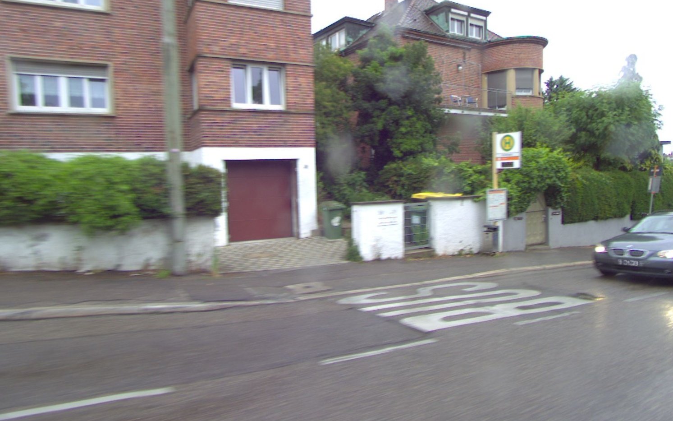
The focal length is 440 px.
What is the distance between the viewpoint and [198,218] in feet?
27.9

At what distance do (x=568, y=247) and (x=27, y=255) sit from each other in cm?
1570

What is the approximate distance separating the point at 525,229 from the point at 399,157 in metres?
5.42

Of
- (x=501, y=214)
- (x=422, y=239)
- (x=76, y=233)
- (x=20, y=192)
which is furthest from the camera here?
(x=501, y=214)

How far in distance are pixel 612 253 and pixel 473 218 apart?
357 centimetres

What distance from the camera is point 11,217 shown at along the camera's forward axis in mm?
7145

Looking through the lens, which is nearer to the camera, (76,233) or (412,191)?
(76,233)

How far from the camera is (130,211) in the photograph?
771 centimetres

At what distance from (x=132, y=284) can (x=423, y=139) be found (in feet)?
40.9

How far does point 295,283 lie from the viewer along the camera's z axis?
861cm

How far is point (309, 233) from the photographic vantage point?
13.9 m

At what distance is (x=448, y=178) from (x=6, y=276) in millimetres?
11824

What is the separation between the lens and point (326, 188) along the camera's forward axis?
17369mm

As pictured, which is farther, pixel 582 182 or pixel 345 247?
pixel 582 182

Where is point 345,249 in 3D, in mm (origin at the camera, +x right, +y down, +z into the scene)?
(205, 997, 11930)

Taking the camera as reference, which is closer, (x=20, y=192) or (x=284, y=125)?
(x=20, y=192)

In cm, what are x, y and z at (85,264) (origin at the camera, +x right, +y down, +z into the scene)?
(-462, 95, 788)

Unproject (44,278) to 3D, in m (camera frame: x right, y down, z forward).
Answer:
(-5.13, 1.15, 7.49)

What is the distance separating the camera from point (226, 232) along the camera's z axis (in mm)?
12809

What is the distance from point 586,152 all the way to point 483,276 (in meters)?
11.6

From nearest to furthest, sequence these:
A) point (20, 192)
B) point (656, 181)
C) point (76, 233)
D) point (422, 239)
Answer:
point (20, 192), point (76, 233), point (422, 239), point (656, 181)

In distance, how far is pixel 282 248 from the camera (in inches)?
484

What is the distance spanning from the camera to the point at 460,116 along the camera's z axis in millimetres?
22197
